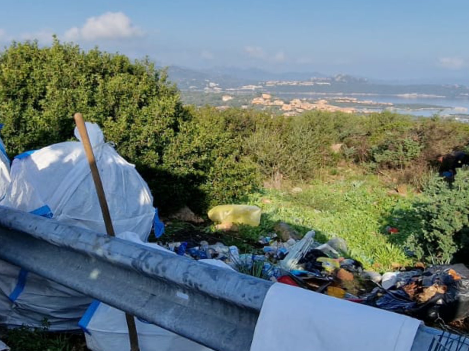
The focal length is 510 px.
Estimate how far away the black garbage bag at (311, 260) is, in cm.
518.0
